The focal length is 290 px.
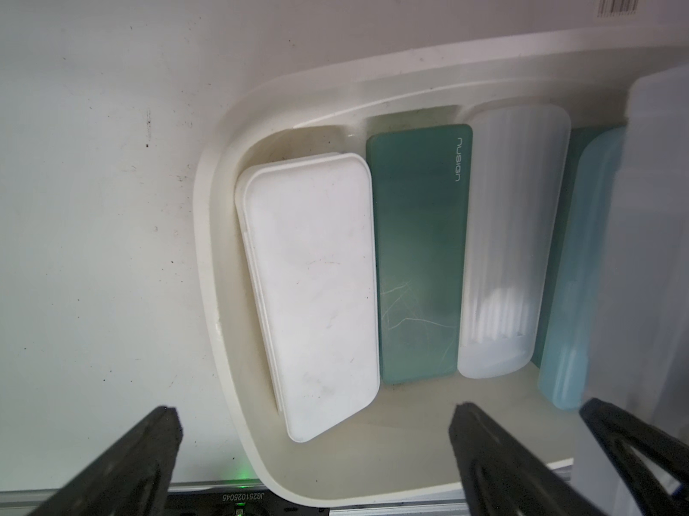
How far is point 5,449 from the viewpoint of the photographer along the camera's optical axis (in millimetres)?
244

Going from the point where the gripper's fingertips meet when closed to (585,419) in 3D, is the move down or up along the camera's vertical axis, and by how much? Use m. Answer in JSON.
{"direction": "down", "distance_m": 0.030}

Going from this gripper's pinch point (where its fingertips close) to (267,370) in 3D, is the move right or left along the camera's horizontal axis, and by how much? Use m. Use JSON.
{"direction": "left", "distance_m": 0.056}

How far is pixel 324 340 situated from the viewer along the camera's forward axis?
210 millimetres

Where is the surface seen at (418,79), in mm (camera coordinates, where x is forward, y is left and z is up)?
(148, -36, 84)

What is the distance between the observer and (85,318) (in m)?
0.219

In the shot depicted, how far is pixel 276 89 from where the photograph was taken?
12.6 centimetres

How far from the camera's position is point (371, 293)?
223mm

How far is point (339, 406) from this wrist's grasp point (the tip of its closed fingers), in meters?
0.155

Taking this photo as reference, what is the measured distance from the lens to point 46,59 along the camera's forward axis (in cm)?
16.3

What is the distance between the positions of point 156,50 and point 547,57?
22.0cm

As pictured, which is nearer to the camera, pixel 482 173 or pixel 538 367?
pixel 482 173

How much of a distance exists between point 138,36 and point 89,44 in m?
0.031

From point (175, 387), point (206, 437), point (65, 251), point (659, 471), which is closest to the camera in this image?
point (659, 471)

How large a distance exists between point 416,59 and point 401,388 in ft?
0.844

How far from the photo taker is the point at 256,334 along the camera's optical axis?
0.702ft

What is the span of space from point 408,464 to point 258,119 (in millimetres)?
264

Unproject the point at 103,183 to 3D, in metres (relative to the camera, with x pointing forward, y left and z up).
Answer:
(0.191, 0.173, 0.050)

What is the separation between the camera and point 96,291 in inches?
8.42

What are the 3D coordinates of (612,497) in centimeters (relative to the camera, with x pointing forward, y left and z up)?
(16.5, -13.8, -11.7)

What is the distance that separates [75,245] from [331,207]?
0.642ft

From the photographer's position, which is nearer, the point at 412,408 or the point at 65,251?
the point at 65,251

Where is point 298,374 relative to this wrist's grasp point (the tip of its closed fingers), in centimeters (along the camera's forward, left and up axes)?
(11.4, 2.6, -3.0)

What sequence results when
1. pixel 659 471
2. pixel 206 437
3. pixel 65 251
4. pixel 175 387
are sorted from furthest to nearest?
pixel 206 437
pixel 175 387
pixel 65 251
pixel 659 471

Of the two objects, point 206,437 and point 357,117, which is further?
point 206,437

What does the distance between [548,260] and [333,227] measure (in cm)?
18.9

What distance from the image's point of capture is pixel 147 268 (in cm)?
21.6
